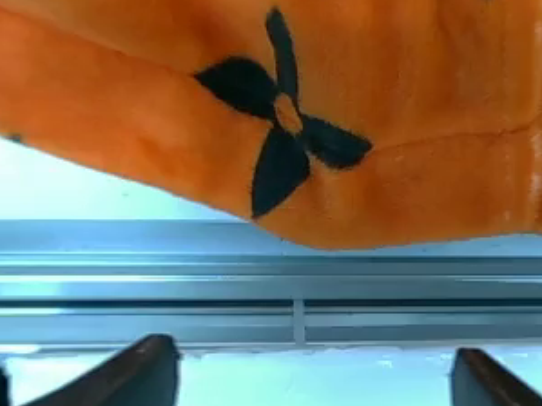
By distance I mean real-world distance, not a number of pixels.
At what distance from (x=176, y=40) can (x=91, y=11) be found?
0.02 meters

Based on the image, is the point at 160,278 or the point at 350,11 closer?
the point at 350,11

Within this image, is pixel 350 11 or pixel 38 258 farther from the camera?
pixel 38 258

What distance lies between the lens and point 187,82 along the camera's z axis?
0.18m

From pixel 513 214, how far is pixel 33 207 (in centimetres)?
13.8

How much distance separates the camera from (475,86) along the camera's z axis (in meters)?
0.18

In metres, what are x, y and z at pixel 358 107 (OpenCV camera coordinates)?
(0.021, -0.022, 0.172)

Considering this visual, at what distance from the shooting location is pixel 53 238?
0.22 m

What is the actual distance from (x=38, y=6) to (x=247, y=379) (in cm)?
13.0

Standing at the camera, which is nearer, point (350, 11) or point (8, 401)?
point (350, 11)

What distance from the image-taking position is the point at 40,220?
21.5cm

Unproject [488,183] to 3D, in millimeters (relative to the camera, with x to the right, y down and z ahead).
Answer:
(60, -5, 194)

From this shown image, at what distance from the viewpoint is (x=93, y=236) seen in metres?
0.22

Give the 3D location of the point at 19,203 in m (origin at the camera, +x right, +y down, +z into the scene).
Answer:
(-0.072, 0.001, 0.212)

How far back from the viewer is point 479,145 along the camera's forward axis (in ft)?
0.62

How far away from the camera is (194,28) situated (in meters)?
0.18

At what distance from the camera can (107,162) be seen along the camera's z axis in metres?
0.19

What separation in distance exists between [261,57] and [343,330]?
100mm

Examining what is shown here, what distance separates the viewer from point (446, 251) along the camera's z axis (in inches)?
8.86

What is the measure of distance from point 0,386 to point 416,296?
145 mm

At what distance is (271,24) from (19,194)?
3.68 inches
